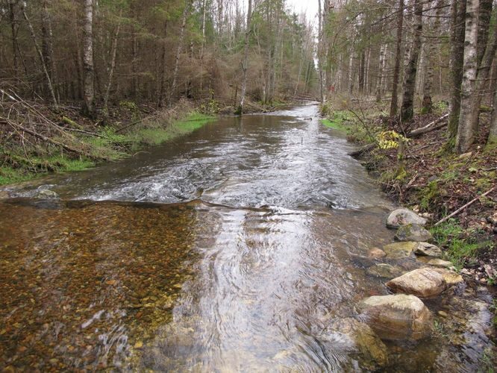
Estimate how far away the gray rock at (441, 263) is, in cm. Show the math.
Edge pixels: (428, 260), (453, 266)
Actual size ≈ 39.2 cm
Size in pixels = sqrt((453 - 428)^2 + (266 - 260)^2) = 26 px
Focal length ≈ 330 px
Distance = focal length * actual size / size in pixels = 330 * 39.2 / 26 = 497.5 cm
